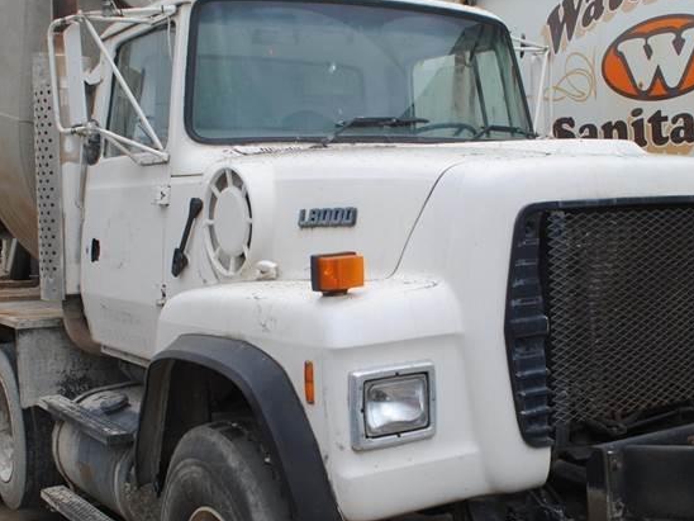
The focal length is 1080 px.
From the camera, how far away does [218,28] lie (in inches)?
171

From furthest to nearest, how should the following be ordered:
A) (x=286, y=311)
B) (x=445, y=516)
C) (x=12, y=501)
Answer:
(x=12, y=501) → (x=445, y=516) → (x=286, y=311)

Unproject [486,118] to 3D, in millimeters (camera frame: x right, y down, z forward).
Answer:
(601, -609, 4675)

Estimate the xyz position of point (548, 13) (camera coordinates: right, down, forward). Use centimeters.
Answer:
(127, -155, 685)

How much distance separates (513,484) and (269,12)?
2295 millimetres

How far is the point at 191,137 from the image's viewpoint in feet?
13.9

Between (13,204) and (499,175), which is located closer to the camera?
(499,175)

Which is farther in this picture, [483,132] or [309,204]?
[483,132]

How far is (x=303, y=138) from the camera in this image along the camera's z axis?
4239mm

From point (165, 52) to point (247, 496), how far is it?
206cm

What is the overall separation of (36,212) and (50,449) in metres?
1.31

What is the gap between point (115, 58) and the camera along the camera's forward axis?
4.96m

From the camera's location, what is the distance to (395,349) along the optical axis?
2.94 meters

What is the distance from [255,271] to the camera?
12.1ft

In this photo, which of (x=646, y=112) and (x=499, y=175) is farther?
(x=646, y=112)

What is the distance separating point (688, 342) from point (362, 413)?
123 centimetres

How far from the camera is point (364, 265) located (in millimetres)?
3253

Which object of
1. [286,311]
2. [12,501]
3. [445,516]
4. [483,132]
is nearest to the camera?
[286,311]

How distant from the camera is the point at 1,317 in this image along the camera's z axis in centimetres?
564

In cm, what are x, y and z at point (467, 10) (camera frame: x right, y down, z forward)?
(55, -114, 497)

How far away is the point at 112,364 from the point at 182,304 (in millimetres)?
2041

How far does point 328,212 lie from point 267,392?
2.75 ft

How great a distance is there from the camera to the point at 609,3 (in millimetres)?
6420
